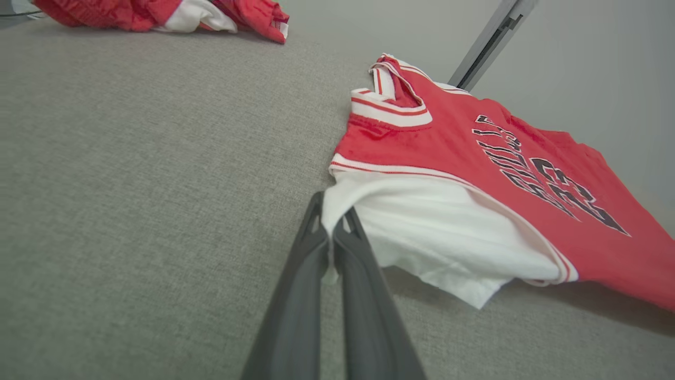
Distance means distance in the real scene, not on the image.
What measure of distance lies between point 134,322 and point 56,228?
0.193ft

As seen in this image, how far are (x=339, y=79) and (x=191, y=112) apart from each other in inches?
6.53

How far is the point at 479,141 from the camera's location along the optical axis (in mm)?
278

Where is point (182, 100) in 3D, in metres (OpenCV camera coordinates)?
(-0.111, -0.060, 0.184)

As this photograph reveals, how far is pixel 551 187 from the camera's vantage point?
10.03 inches

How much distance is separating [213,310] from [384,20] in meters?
0.73

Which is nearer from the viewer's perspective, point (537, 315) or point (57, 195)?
point (57, 195)

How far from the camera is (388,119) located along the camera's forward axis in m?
0.22

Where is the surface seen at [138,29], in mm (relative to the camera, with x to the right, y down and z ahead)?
(-186, -144, 232)

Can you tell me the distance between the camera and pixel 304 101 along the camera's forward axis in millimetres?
230

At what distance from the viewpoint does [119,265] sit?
110 millimetres

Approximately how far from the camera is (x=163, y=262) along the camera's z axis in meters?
0.12

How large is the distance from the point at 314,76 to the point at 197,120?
13.9 centimetres

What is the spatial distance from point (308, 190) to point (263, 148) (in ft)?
0.14

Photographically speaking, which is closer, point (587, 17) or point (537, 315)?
point (537, 315)

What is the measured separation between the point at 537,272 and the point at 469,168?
4.22 inches

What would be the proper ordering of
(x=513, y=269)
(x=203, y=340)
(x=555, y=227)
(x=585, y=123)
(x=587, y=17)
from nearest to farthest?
(x=203, y=340) < (x=513, y=269) < (x=555, y=227) < (x=587, y=17) < (x=585, y=123)

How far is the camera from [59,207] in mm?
116

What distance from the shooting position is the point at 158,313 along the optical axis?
0.10 metres

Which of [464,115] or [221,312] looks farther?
[464,115]

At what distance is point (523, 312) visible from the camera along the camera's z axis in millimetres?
159

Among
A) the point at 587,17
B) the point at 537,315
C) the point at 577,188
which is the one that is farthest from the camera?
the point at 587,17

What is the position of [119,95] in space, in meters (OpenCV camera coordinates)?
(-0.147, -0.060, 0.170)
